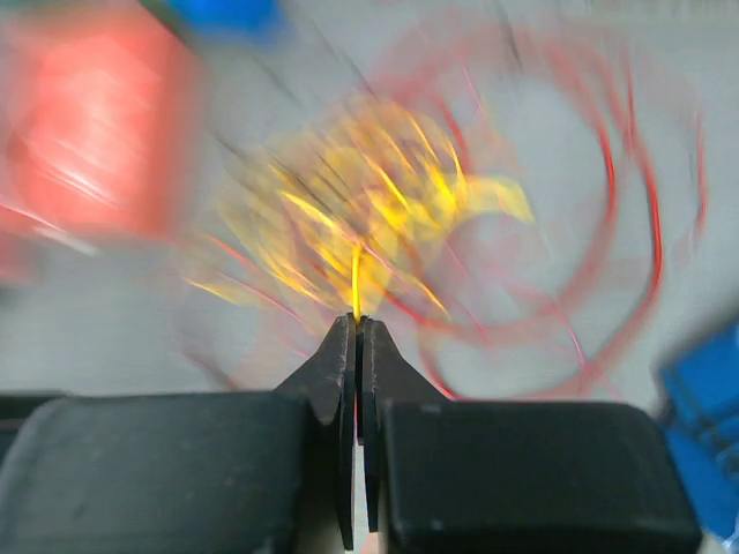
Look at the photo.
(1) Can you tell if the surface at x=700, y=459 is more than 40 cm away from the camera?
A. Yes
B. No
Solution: B. No
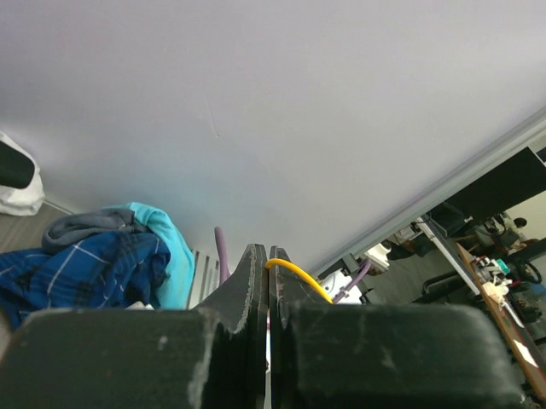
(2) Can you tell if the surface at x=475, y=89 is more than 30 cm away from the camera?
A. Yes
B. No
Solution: A. Yes
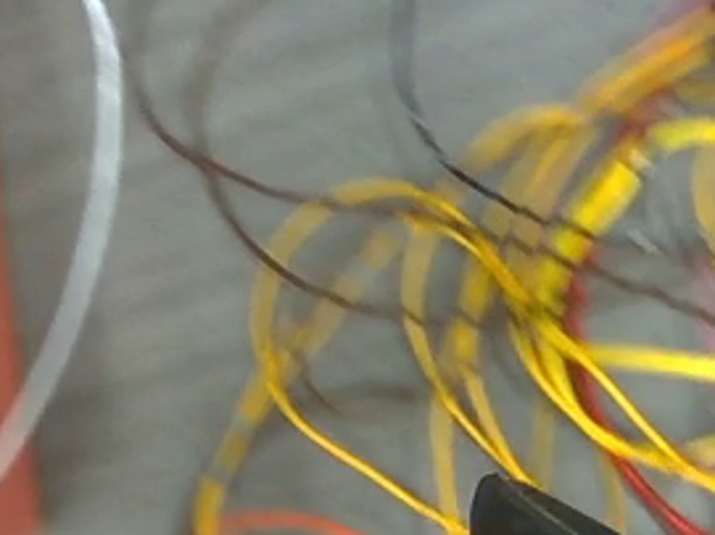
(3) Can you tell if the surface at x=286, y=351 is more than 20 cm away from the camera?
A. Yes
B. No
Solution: A. Yes
